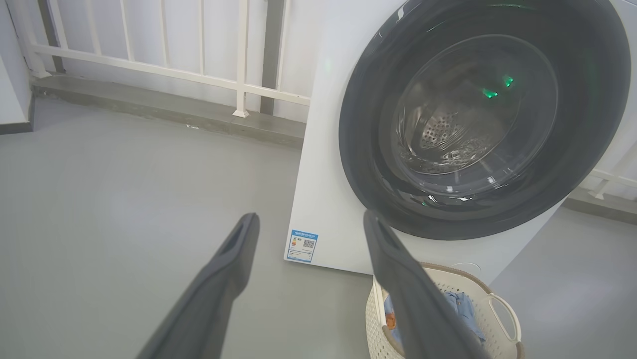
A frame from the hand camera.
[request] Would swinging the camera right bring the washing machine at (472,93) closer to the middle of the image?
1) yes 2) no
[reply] 1)
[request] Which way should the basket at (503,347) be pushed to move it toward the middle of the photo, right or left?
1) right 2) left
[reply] 2)
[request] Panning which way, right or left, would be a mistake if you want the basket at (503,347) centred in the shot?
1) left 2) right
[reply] 1)
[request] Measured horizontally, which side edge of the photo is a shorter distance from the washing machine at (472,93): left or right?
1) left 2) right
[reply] 2)
